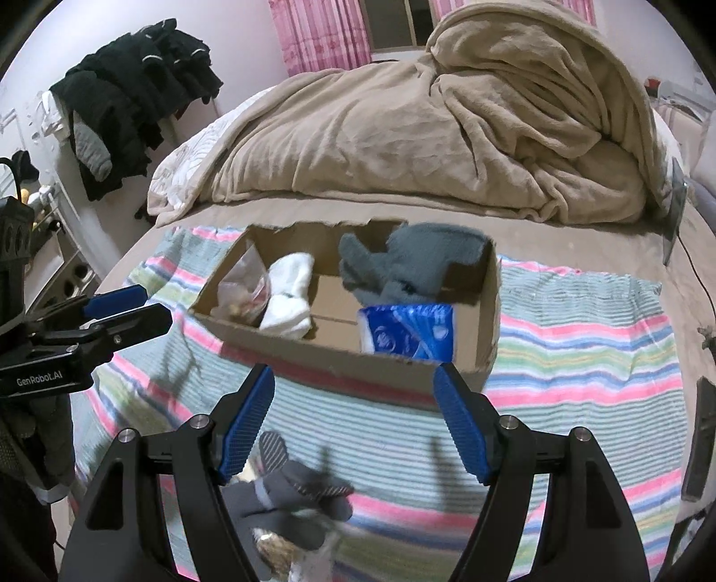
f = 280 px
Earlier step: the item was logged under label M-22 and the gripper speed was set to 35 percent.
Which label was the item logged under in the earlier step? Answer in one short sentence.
The item was logged under label M-22.
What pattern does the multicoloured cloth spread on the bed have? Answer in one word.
Striped
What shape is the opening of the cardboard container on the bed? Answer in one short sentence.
Its opening is roughly rectangular.
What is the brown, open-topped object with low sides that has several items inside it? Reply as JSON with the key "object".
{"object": "cardboard box"}
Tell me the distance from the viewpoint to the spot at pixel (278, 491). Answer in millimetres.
approximately 153 millimeters
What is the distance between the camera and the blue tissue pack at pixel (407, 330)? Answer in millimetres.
approximately 192 millimeters
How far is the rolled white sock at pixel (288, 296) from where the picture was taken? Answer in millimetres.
approximately 257 millimeters
